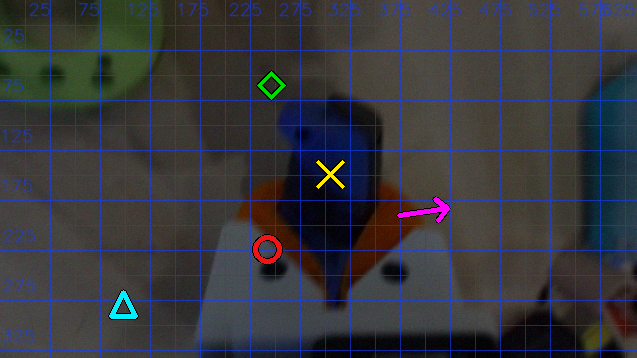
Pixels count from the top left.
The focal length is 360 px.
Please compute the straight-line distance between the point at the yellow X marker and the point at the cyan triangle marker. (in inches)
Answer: 7.1 inches
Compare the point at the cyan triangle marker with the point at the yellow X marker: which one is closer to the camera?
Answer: the point at the yellow X marker
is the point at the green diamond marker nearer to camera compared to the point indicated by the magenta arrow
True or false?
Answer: true
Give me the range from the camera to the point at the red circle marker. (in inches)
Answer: 5.7 inches
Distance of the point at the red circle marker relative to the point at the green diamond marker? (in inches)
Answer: 4.4 inches
